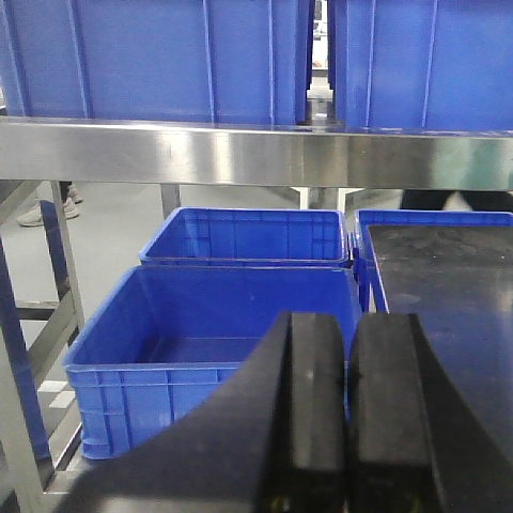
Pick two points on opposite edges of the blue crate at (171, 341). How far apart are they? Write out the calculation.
Real size ~ 46.2 cm
Edges: (73, 385), (334, 269)
Size in the image = sqrt((334 - 73)**2 + (385 - 269)**2) = 286 px
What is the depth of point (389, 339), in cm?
10.5
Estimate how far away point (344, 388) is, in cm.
9.9
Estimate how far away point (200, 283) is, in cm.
95.9
